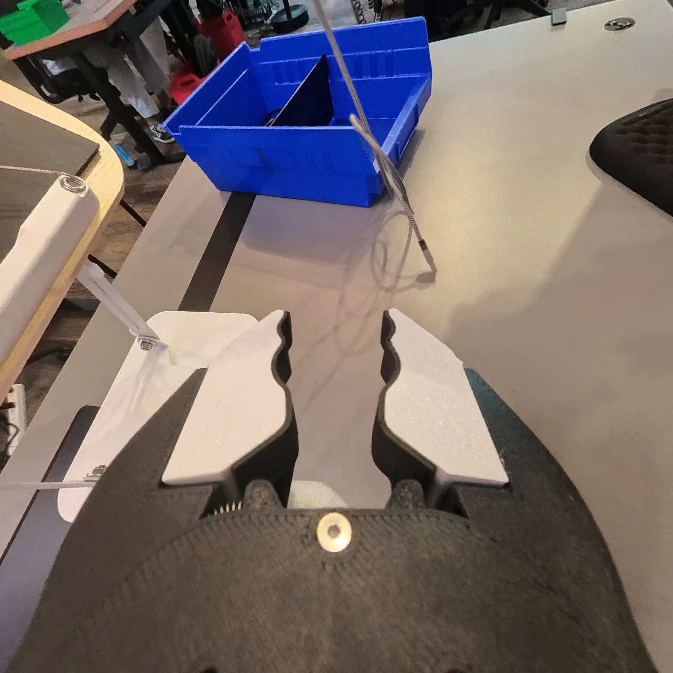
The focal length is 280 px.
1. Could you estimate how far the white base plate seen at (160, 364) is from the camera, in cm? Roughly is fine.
31cm.
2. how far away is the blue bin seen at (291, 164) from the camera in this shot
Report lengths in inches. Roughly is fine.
13in.
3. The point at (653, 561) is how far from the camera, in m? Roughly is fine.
0.17m.
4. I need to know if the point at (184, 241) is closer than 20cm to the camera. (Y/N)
N.
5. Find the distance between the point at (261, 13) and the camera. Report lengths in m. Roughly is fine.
2.88m.
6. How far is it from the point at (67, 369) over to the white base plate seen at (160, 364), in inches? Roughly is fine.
6in.
